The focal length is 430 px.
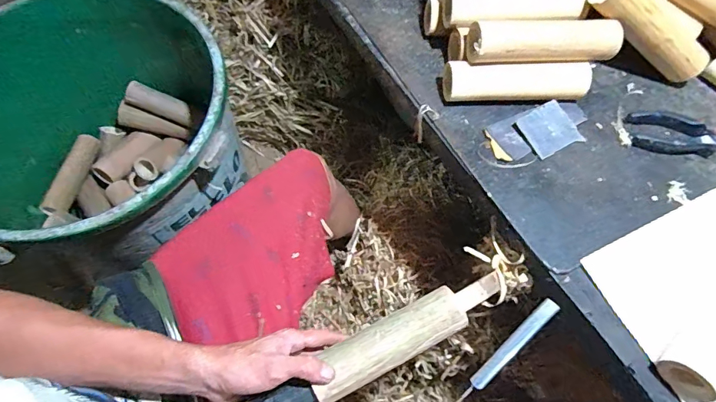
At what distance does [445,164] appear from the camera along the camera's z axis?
1022mm

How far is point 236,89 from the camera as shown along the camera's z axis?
109.1 cm

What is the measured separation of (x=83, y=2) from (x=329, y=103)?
0.53m

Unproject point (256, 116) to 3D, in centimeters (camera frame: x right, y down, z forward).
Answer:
(-26.7, -22.2, 113.3)

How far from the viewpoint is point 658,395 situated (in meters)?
0.42

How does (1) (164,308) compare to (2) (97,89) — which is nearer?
(1) (164,308)

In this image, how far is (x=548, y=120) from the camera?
549mm

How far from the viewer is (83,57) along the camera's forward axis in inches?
32.59

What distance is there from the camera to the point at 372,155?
3.521 feet

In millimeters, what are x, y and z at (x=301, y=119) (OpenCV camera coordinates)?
(-138, -200, 1052)

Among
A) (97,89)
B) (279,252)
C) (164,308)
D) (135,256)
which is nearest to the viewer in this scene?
(164,308)

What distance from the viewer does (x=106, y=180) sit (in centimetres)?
92.3

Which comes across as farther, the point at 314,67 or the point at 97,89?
the point at 314,67

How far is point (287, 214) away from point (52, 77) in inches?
23.80

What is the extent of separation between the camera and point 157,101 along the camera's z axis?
91.5 centimetres

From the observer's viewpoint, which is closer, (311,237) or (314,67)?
(311,237)

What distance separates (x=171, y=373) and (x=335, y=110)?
29.59 inches

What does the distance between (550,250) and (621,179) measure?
0.469 ft

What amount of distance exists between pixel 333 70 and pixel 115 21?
46.9 centimetres

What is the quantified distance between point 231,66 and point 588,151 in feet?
2.76

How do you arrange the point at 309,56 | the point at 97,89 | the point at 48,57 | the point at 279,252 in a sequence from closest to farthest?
the point at 279,252
the point at 48,57
the point at 97,89
the point at 309,56

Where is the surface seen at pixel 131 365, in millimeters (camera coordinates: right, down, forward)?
(-214, 156, 406)

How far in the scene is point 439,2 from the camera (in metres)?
0.59
